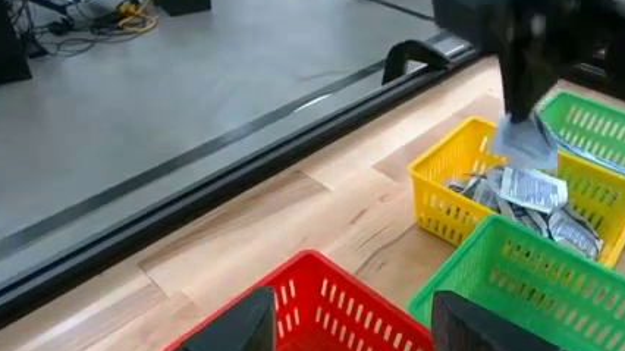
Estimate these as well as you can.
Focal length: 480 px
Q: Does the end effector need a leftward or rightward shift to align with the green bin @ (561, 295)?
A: Right, no doubt.
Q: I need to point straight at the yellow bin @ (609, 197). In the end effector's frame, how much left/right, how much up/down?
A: Aligning the claw with the yellow bin @ (609, 197) in gripper coordinates takes 8.8 inches to the right and 2.0 inches down.
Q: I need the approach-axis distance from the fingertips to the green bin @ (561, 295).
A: Still 7.4 inches.
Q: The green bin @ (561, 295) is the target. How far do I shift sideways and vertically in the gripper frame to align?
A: The alignment correction needed for the green bin @ (561, 295) in gripper coordinates is 6.1 inches to the right and 3.8 inches down.
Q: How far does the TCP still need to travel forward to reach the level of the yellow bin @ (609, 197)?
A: I'd say 10.4 inches.
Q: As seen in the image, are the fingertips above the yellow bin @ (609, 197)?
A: No.
